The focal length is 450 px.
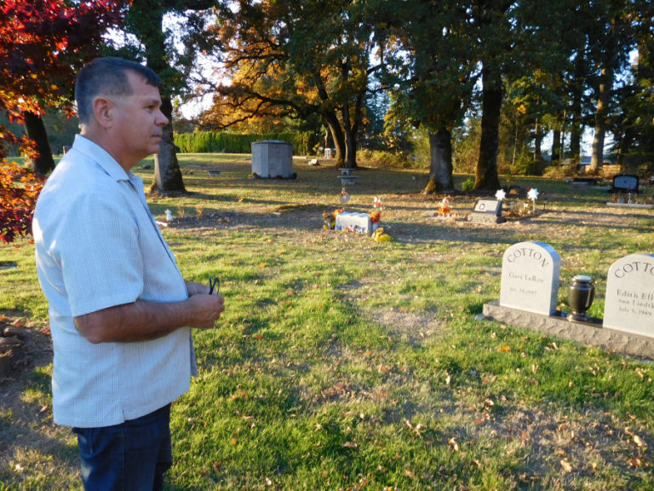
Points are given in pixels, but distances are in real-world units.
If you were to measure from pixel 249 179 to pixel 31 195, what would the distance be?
2095 cm

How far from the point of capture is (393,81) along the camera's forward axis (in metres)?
15.8

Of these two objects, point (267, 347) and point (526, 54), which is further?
point (526, 54)

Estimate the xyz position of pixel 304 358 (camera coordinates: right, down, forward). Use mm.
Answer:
(-226, 1131, 4508)

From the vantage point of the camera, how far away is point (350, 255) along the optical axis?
28.6ft

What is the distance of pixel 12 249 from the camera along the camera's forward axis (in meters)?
9.32

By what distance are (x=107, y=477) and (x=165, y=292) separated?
67cm

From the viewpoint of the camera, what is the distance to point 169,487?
2793 mm

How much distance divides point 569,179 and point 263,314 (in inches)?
940

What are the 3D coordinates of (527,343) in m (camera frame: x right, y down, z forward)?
(2.14, 1.04, 4.80)

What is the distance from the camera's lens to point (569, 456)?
3.15 metres

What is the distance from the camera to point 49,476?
2.89 metres

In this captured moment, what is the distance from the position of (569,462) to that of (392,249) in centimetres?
635

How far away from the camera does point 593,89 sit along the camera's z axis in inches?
1244

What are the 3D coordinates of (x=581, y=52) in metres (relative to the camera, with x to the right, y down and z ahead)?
(14.02, -10.63, 24.80)

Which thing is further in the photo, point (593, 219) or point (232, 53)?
point (232, 53)

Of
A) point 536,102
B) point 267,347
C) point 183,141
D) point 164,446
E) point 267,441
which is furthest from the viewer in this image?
point 183,141

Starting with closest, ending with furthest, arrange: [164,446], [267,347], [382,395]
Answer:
[164,446] < [382,395] < [267,347]

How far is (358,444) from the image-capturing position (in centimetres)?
321

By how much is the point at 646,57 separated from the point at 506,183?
14.2m

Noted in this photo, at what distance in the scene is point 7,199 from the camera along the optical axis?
4449 millimetres

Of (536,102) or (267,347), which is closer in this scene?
(267,347)

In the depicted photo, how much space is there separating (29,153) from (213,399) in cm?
362
